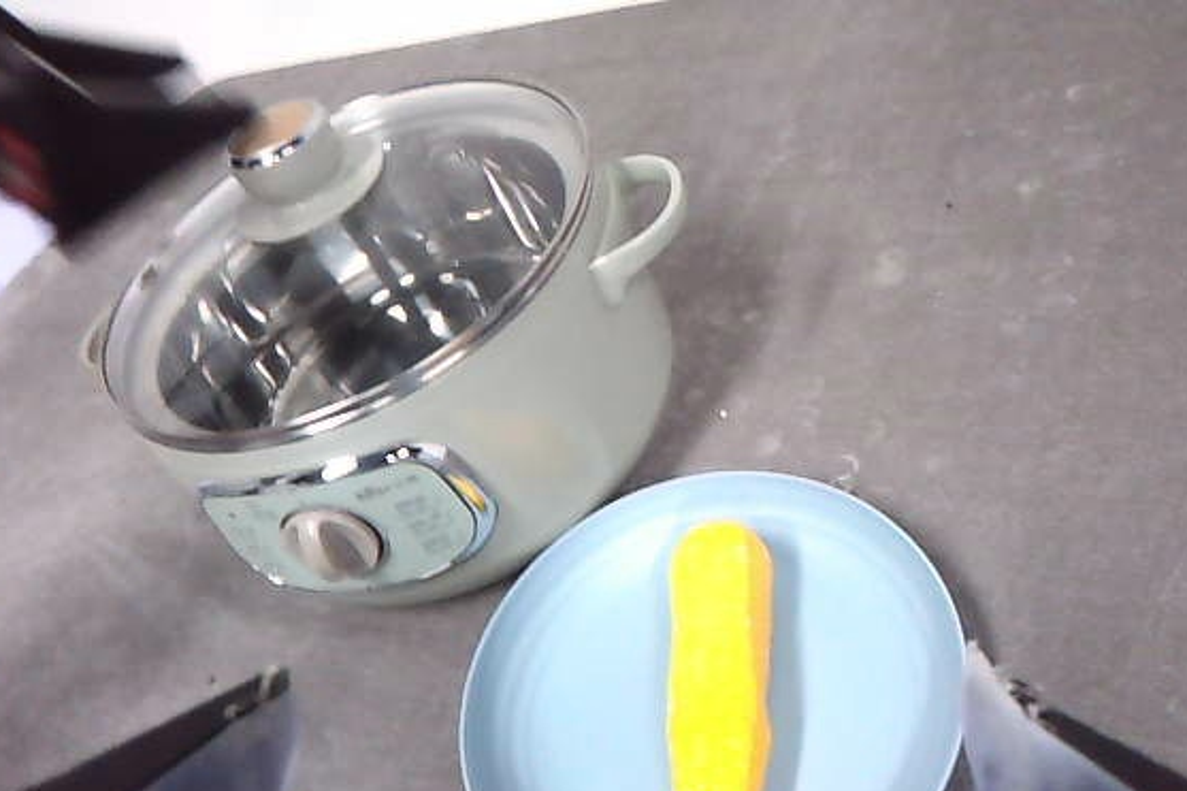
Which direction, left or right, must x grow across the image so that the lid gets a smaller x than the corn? right
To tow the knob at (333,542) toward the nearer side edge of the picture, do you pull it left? yes
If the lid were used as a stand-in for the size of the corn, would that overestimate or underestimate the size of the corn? overestimate
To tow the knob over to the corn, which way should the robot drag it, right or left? right
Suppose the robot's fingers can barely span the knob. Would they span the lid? no
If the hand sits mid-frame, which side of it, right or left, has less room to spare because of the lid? left
